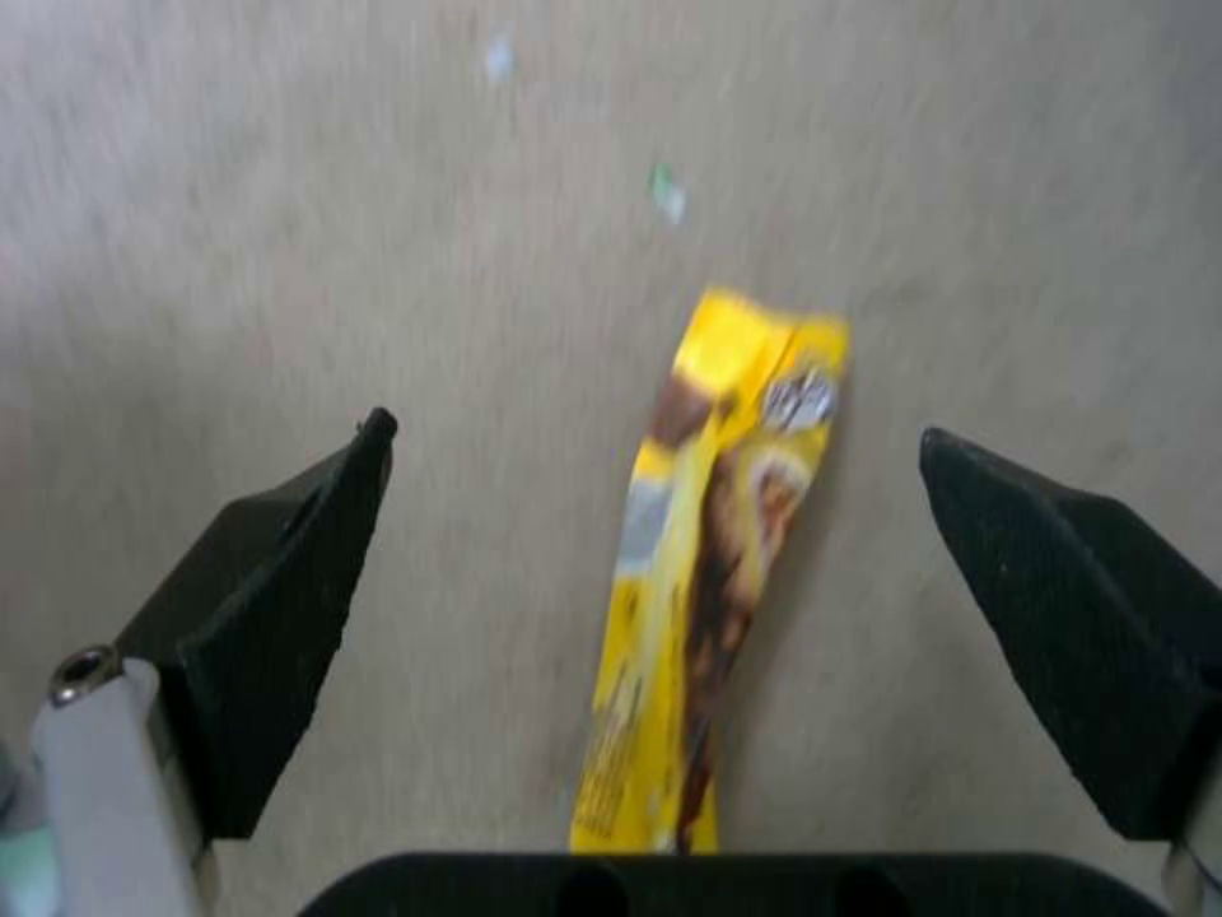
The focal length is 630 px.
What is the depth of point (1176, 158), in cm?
24.1
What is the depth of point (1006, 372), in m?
0.220
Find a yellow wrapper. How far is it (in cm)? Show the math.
Pixel: (732, 450)
Endpoints: (617, 560), (759, 599)
Apparent span = √((759 − 617)² + (599 − 560)²) = 147 px
Real span ≈ 4.5 cm
Depth = focal length × real span ÷ apparent span = 630 × 4.5 ÷ 147 = 19.3 cm
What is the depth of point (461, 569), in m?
0.220
